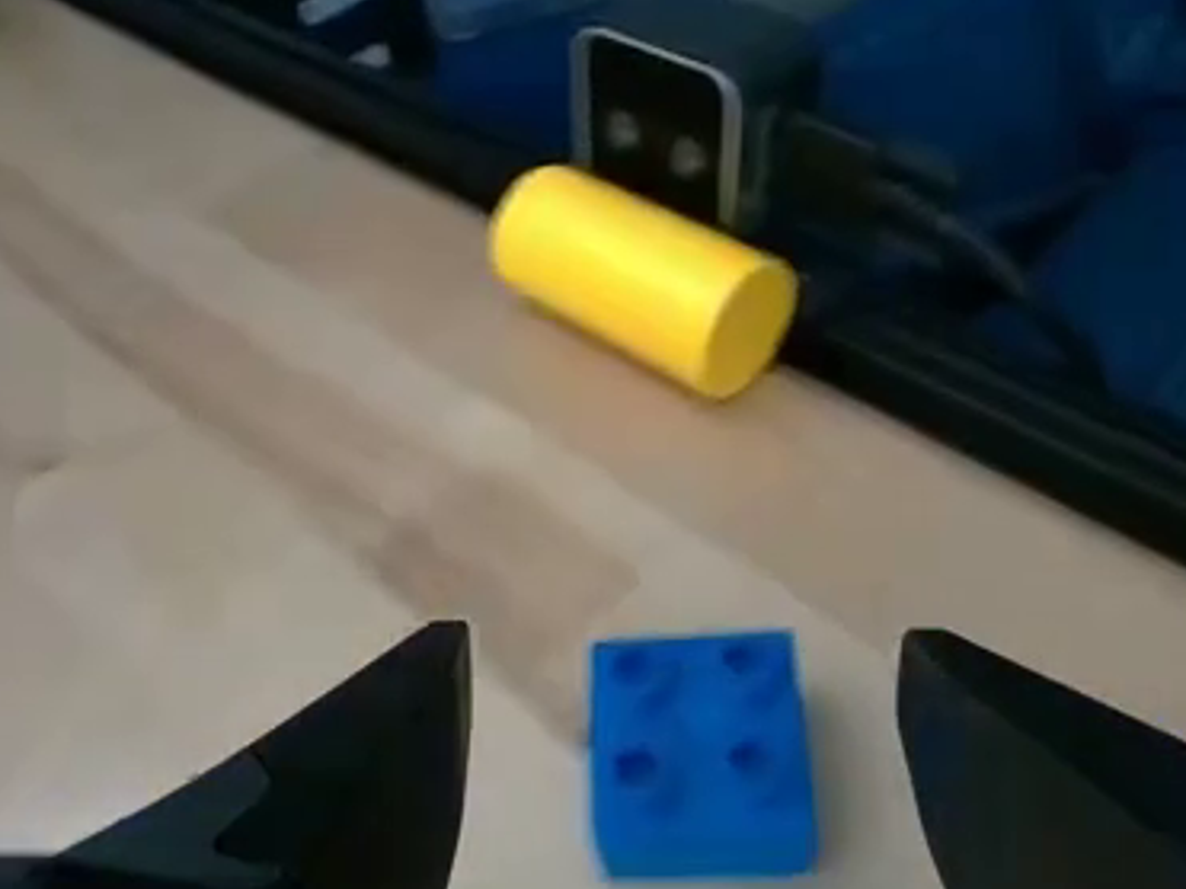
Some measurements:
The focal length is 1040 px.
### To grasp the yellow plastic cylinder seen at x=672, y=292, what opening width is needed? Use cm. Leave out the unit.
2.9

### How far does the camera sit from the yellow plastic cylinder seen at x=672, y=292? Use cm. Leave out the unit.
20.5

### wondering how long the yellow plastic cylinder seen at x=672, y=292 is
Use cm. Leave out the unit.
6.8

